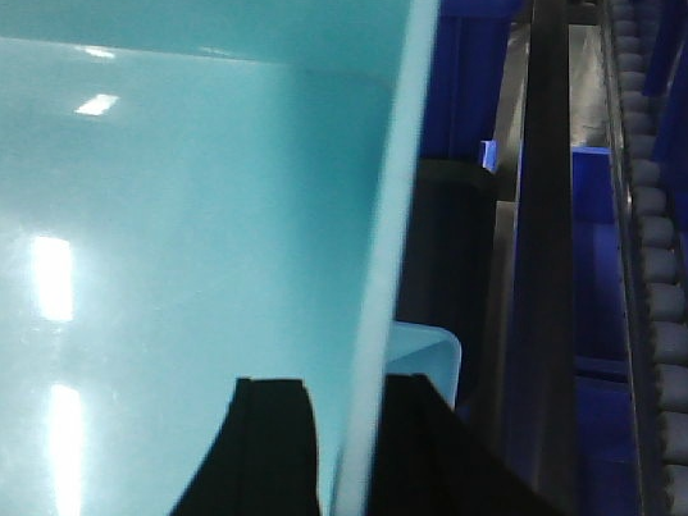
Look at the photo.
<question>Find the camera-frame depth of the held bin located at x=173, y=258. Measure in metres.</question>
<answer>0.206 m</answer>
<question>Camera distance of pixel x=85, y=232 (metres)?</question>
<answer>0.205 m</answer>
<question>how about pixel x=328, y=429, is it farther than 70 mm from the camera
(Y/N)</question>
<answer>Y</answer>
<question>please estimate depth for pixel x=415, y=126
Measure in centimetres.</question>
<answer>10.9 cm</answer>
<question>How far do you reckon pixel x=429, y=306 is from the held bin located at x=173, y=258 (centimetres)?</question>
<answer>32.2 cm</answer>
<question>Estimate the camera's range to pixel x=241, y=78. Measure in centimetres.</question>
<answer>22.6 cm</answer>
